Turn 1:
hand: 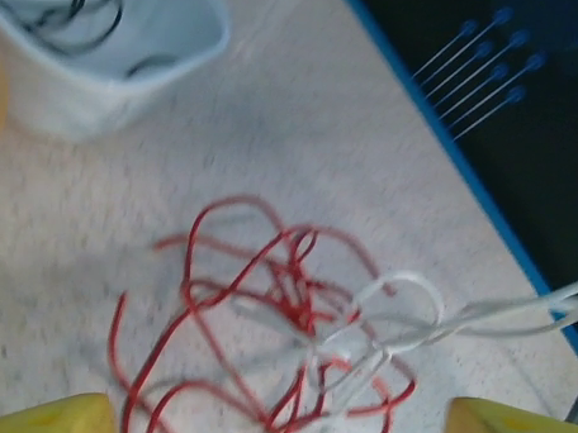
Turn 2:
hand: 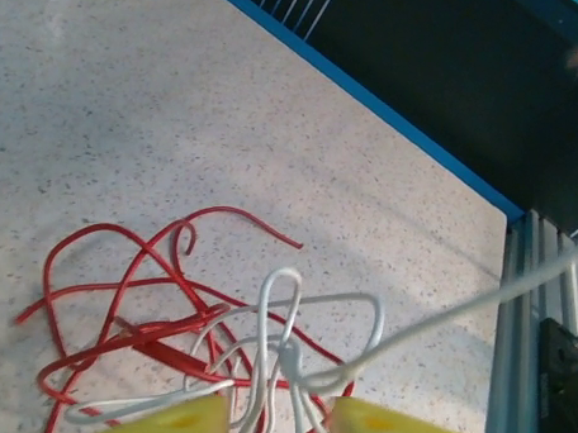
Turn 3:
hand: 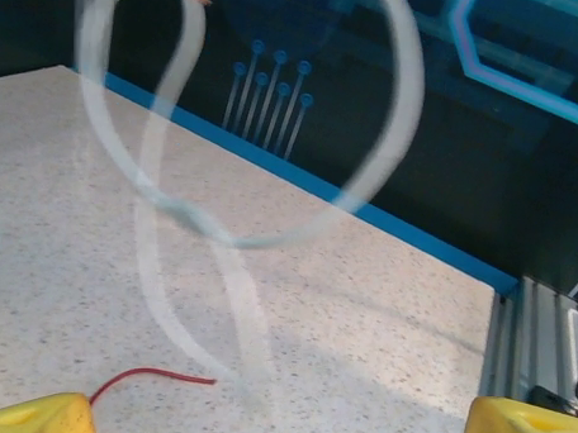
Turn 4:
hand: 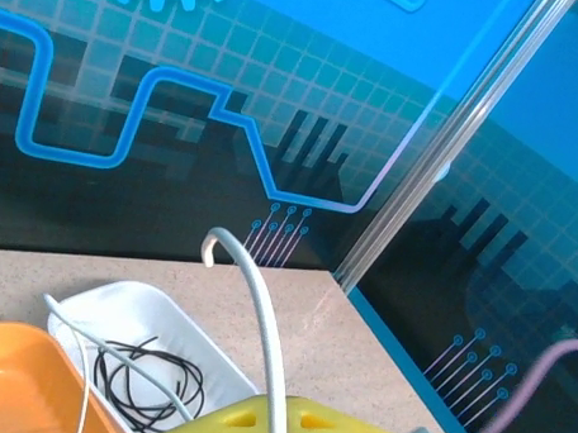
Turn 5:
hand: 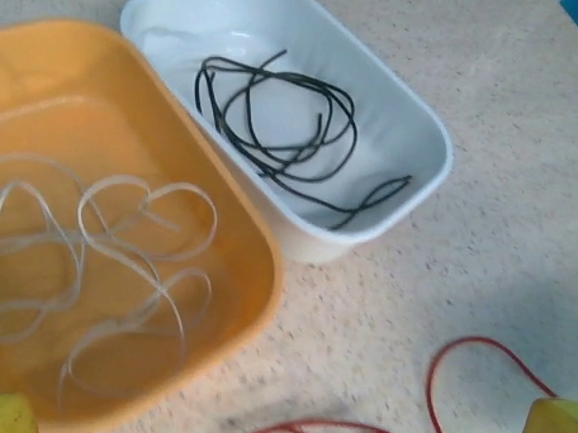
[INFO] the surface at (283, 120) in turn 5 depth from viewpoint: 0.417 meters
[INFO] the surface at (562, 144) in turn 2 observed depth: 0.597 meters
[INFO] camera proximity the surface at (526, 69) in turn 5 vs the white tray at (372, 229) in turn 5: The white tray at (372, 229) in turn 5
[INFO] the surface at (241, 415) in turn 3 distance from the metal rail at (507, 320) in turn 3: 0.372 meters
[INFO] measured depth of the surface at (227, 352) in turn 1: 0.274 meters
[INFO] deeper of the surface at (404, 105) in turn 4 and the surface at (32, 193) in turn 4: The surface at (404, 105) in turn 4
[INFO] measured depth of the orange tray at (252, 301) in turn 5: 0.288 meters
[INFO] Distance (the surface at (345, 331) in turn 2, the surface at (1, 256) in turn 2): 0.212 meters
